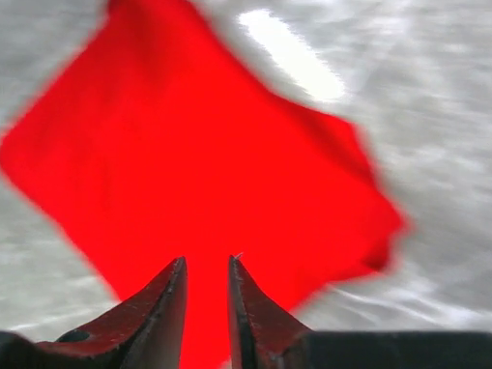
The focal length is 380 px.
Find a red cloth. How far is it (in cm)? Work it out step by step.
Position in the image: (159, 154)
Opposite edges: (87, 47), (308, 296)
Span in the image = sqrt((308 - 87)^2 + (296 - 47)^2) = 333 px
Real span: about 24.4 cm
Depth = focal length * real span / span in the image = 380 * 24.4 / 333 = 27.8 cm
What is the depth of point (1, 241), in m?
0.379
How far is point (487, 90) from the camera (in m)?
0.214
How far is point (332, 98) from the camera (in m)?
0.245
